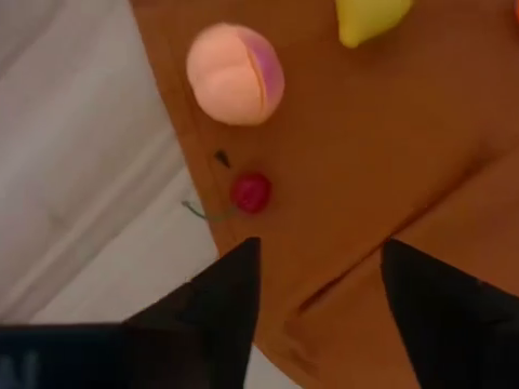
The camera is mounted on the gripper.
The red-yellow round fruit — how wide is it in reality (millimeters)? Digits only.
48
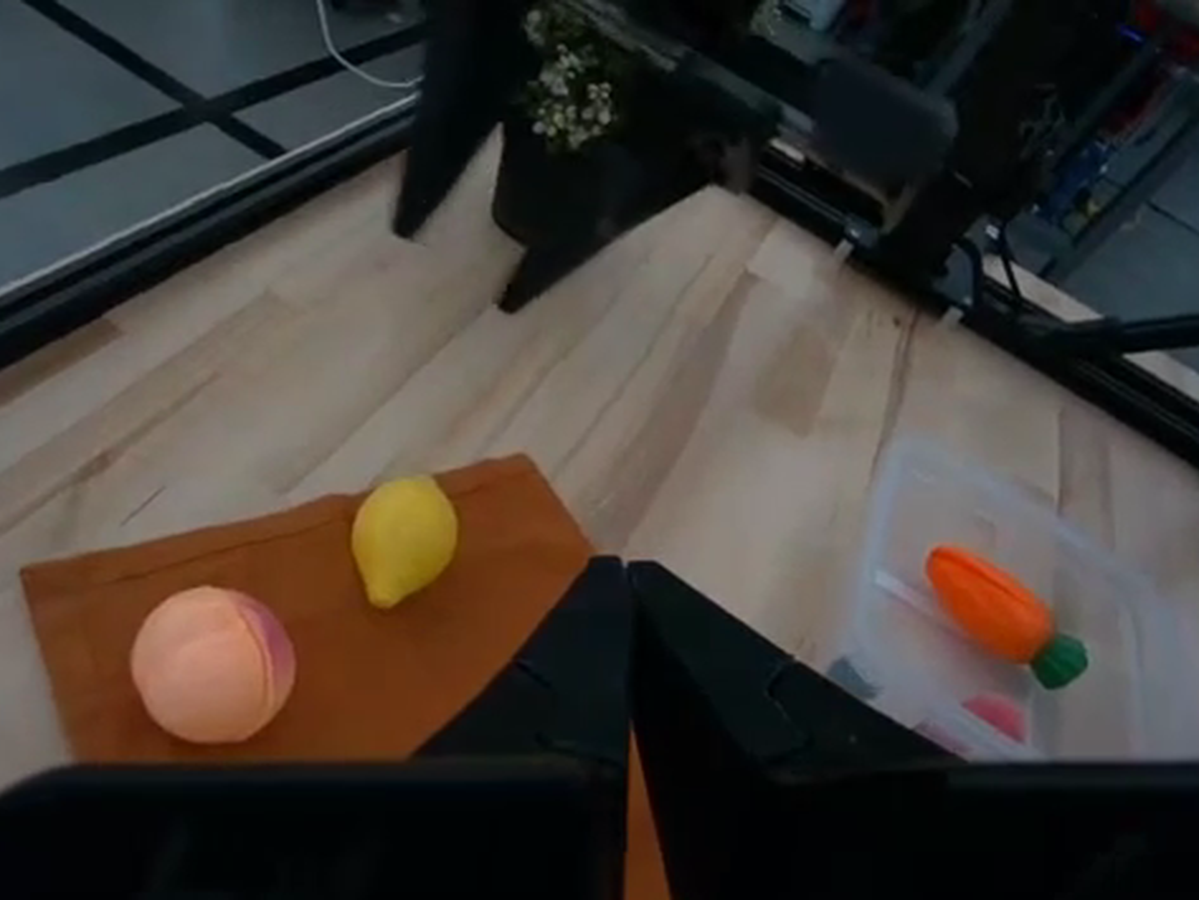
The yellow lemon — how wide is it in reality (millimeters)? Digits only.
46
